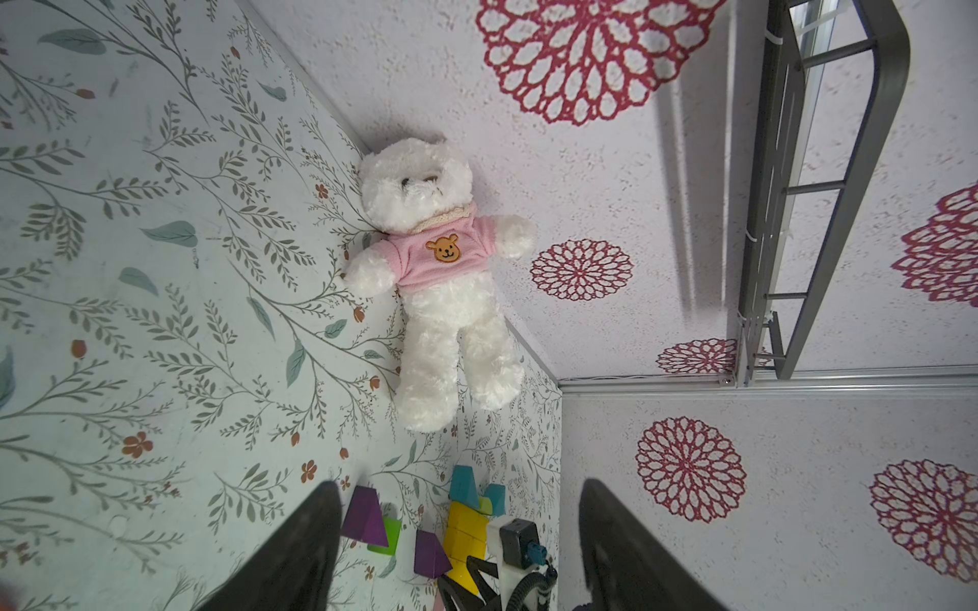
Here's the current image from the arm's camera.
[request] In order to align with the purple triangle at column 364, row 518, should the arm translate left or right?
[reply] Left!
[request] From the fingertips, how far forward (along the gripper axis) is the purple triangle at column 364, row 518? A rough figure will do.
[reply] Roughly 14 cm.
[request] As the gripper's camera sees it, which way, up or down, to aim at the purple triangle at column 364, row 518?
[reply] Down, toward the purple triangle at column 364, row 518.
